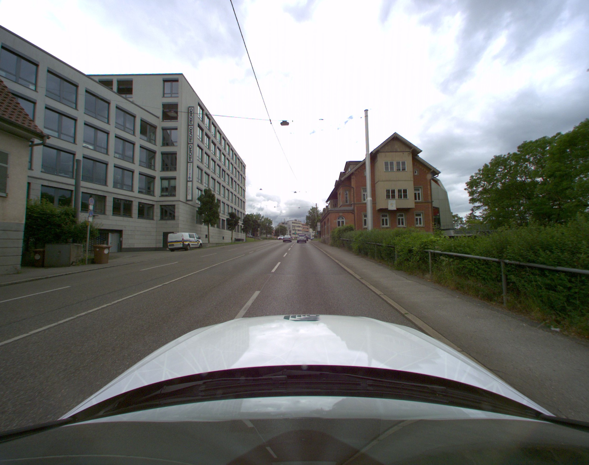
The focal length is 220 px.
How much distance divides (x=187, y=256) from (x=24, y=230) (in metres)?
8.73

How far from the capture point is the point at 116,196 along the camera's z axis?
24638 mm

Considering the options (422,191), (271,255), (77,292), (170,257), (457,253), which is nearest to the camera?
(457,253)

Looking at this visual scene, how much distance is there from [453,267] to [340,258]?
740 cm

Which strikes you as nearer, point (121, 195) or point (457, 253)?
point (457, 253)

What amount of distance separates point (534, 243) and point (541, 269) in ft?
1.58

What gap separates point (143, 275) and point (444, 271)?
10.2 meters

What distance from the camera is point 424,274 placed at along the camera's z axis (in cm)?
710

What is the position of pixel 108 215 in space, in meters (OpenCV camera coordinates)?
(-20.57, -1.66, 23.90)

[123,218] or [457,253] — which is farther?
[123,218]

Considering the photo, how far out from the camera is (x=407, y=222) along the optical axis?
28479 millimetres

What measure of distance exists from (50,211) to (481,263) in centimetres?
1908

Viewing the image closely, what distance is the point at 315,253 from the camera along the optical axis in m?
17.4

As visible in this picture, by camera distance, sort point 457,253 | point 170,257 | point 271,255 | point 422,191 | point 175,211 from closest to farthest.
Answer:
point 457,253 < point 271,255 < point 170,257 < point 422,191 < point 175,211

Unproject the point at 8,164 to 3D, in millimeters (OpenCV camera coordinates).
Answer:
(-11675, -2634, 8878)

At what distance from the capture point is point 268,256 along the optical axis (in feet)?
48.5

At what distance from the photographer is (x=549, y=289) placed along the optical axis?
11.9ft

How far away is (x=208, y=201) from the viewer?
3215 cm

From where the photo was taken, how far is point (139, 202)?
27009mm

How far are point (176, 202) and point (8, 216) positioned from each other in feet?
68.4

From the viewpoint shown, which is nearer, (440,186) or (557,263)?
(557,263)

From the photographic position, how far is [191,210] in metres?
32.2

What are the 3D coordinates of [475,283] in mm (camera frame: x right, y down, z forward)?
(3943, 1154, 4905)
